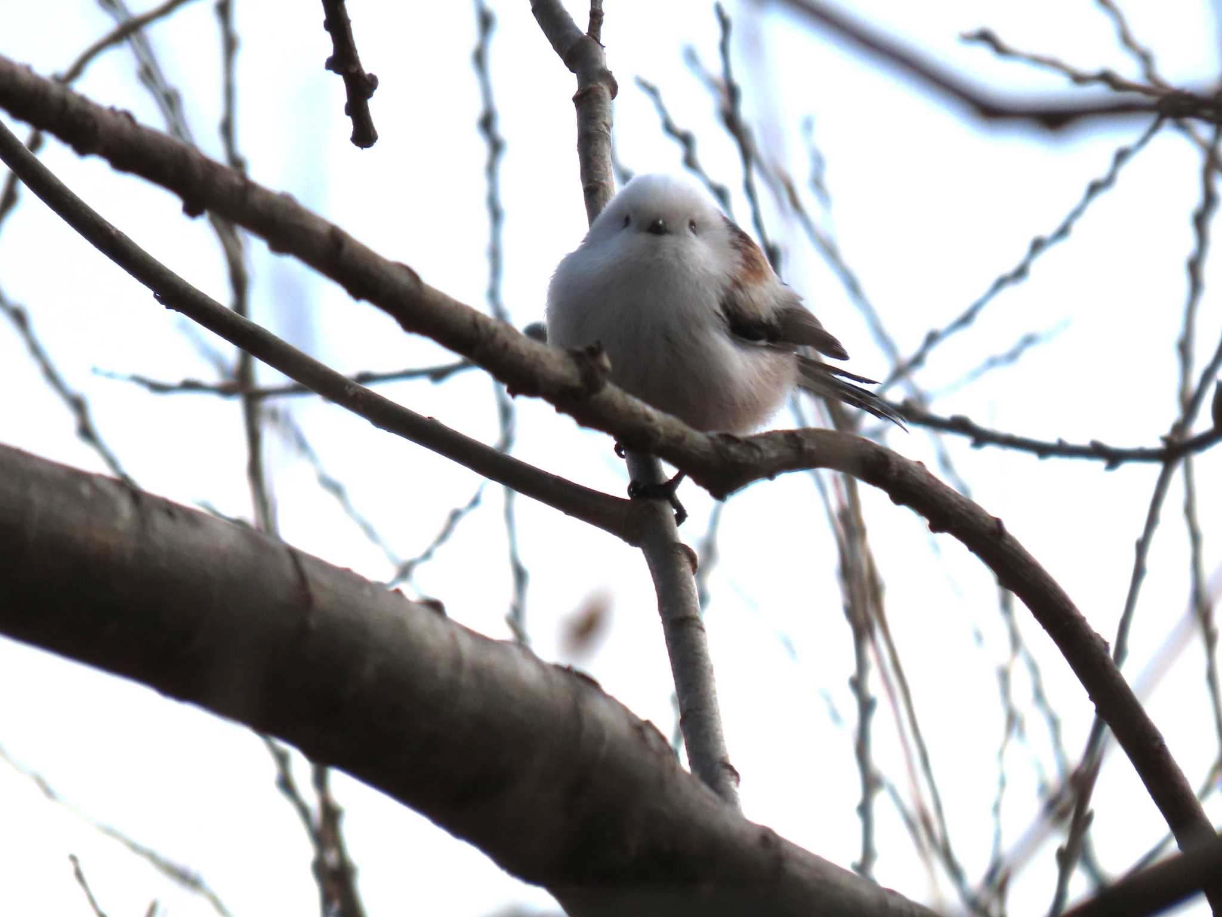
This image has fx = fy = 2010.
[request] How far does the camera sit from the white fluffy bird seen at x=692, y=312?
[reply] ~44 centimeters
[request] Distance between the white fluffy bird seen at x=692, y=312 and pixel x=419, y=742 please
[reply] ~20 centimeters
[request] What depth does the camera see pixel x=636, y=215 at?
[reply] ~45 centimeters
